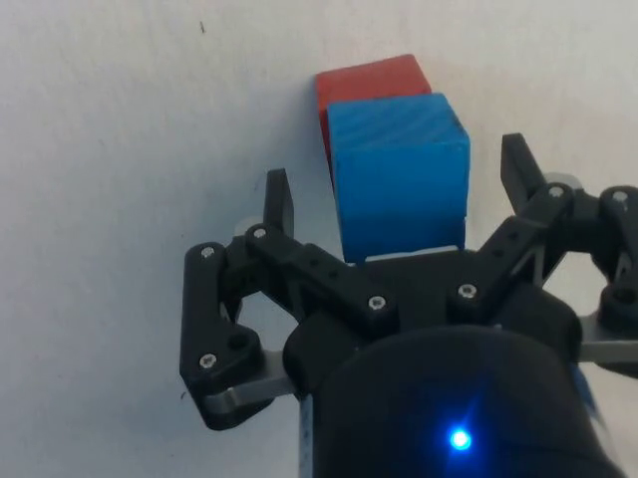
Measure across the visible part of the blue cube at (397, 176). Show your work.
Physical span ≈ 4.9 cm
Edge pixels: (334, 183), (468, 170)
Apparent span = √((468 - 334)² + (183 - 170)²) = 135 px
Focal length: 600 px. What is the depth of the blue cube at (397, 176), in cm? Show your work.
Depth = focal length × physical span / apparent span = 600 × 4.9 / 135 = 21.8 cm
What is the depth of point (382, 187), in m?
0.223
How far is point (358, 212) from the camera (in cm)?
23.0
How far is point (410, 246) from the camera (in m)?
0.237
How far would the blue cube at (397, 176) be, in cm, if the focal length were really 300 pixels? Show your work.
Depth = focal length × physical span / apparent span = 300 × 4.9 / 135 = 10.9 cm
